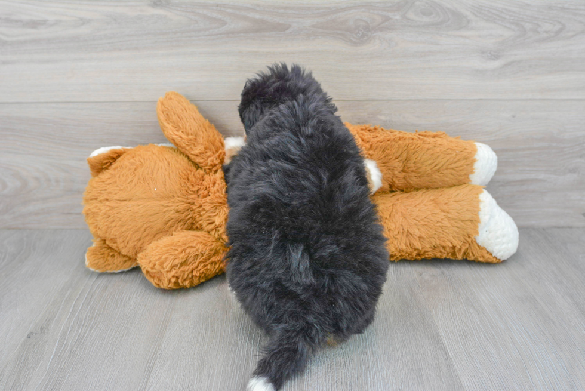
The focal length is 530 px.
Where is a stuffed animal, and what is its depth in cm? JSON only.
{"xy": [193, 199], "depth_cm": 69.2}
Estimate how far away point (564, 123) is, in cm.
75.4
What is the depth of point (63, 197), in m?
0.808
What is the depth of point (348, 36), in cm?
70.8
